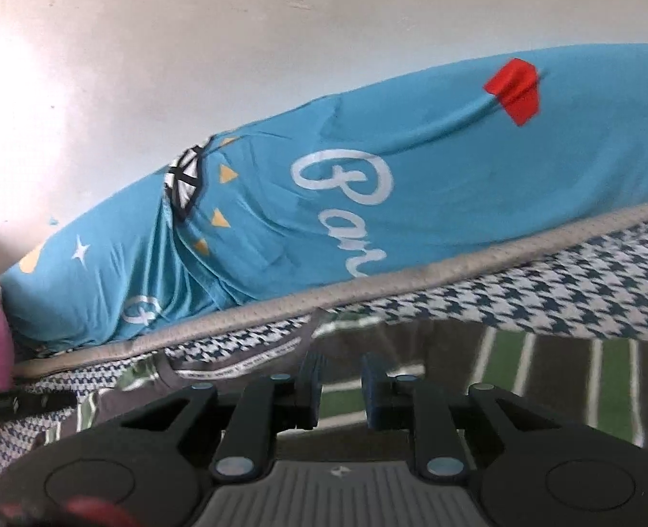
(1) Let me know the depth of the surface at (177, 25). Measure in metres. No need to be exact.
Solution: ~0.33 metres
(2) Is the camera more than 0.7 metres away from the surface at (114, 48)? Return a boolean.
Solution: false
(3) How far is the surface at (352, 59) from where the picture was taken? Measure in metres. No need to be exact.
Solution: ~0.33 metres
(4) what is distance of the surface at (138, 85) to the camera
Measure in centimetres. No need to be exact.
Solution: ~37 centimetres
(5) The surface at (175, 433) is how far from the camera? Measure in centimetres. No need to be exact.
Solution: ~6 centimetres
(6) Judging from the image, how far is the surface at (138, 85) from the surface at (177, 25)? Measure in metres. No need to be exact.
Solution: ~0.09 metres
